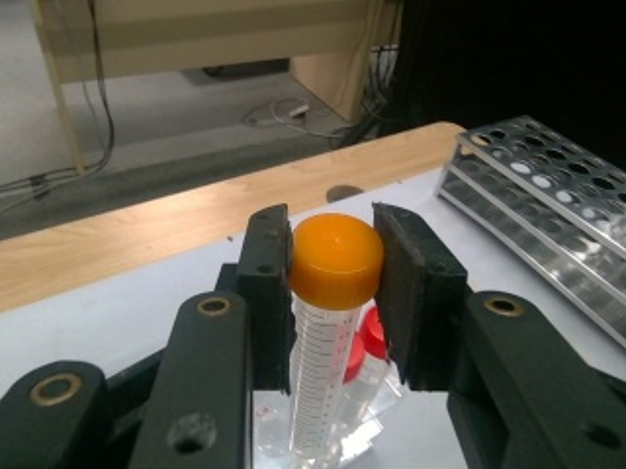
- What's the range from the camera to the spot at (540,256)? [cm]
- The depth is 37.3 centimeters.
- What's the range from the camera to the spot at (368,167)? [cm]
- The depth is 51.7 centimeters.
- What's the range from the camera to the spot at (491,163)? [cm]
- The depth is 38.2 centimeters.
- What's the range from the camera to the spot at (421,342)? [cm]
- The depth is 8.2 centimeters.
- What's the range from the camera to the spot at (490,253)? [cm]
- The depth is 40.0 centimeters.
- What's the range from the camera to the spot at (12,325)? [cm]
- The depth is 28.2 centimeters.
